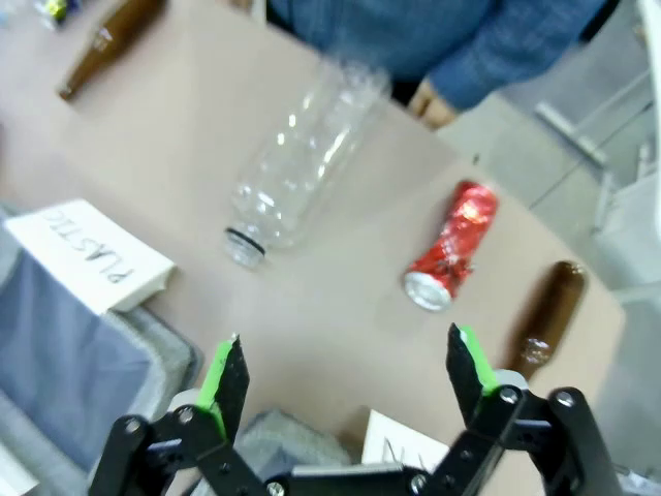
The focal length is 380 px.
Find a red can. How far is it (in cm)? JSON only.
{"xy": [435, 278], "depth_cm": 33.4}
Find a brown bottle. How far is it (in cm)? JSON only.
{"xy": [540, 335], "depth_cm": 34.6}
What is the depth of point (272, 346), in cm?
34.5
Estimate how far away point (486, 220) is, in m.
0.358
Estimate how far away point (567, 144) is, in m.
1.587
